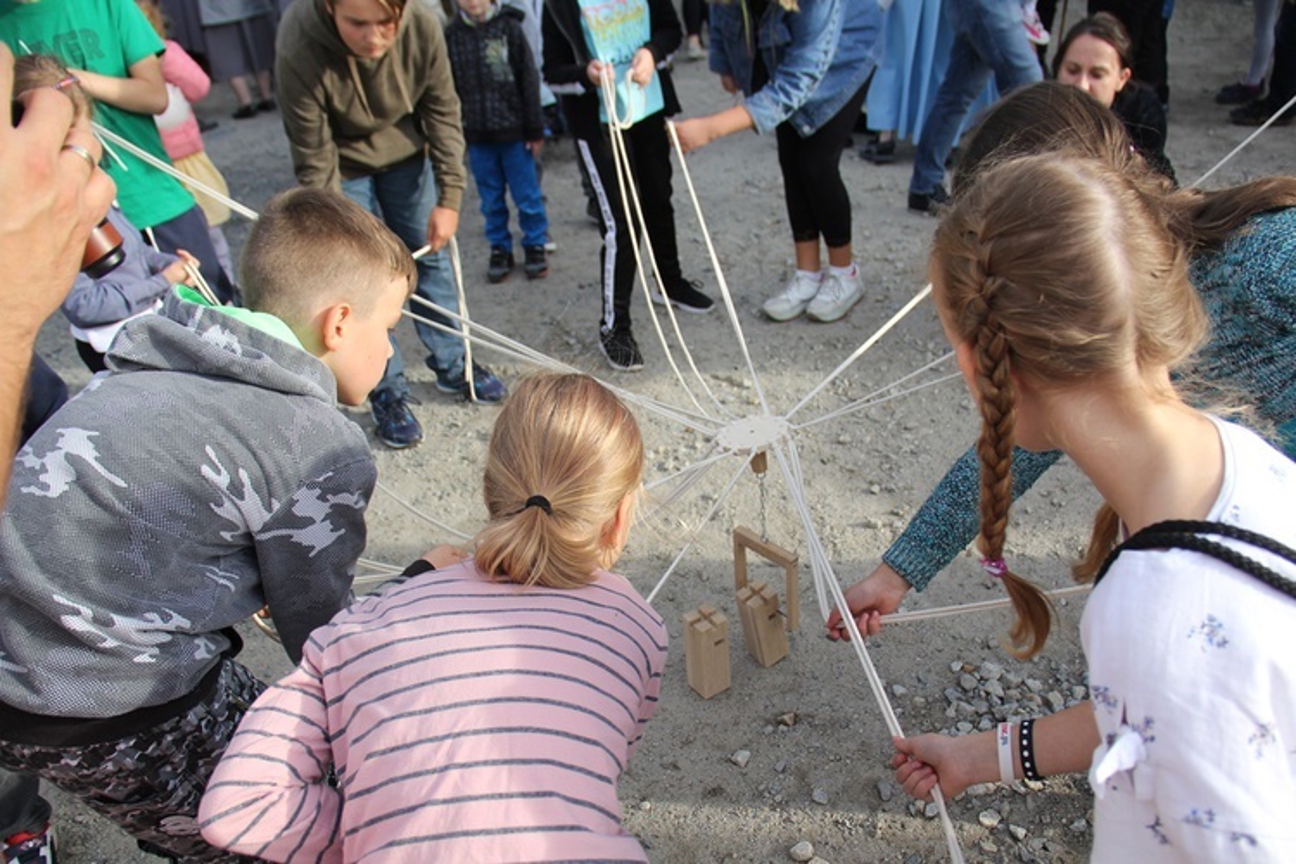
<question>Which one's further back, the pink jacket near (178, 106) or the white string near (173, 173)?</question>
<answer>pink jacket</answer>
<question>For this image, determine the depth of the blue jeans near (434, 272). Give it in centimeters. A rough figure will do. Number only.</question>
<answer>308</answer>
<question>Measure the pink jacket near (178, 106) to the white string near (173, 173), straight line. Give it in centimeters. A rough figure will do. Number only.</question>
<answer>139</answer>
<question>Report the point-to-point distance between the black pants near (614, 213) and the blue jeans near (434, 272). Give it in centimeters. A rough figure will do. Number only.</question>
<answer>46</answer>
